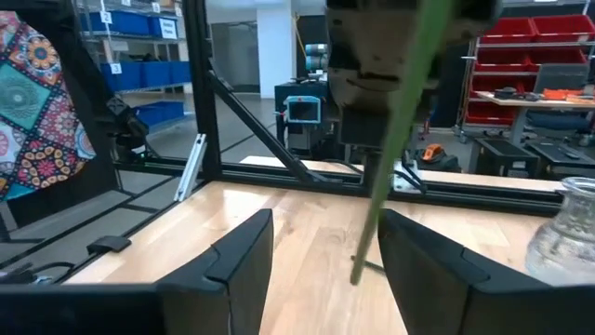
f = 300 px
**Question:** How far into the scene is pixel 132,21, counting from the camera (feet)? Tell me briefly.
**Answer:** 10.5 feet, roughly.

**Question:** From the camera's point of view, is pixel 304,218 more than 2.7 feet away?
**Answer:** nope

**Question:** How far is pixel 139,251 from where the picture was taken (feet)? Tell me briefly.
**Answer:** Looks like 1.4 feet.

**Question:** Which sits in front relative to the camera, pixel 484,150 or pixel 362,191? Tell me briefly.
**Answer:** Should be pixel 362,191.

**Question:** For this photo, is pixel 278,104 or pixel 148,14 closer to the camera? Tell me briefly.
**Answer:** Pixel 278,104 is closer to the camera.

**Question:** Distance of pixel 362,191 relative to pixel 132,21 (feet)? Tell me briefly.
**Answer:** It comes to 11.9 feet.

